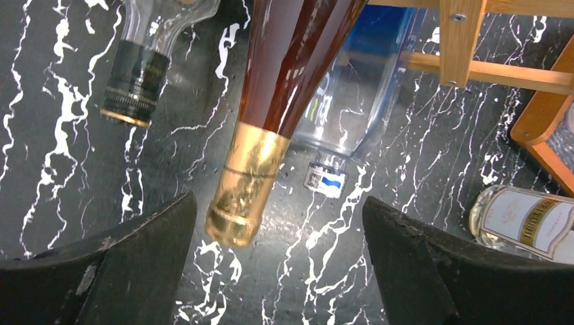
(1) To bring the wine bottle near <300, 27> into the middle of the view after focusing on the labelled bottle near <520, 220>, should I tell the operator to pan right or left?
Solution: left
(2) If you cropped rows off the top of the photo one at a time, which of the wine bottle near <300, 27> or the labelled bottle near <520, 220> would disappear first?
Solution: the wine bottle
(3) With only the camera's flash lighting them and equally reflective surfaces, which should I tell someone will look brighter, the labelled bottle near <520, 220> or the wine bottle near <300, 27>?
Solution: the wine bottle
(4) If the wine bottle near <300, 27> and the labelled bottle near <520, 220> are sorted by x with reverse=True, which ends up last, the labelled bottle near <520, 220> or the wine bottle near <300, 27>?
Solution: the wine bottle
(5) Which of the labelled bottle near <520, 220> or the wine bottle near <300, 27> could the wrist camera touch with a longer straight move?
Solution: the labelled bottle
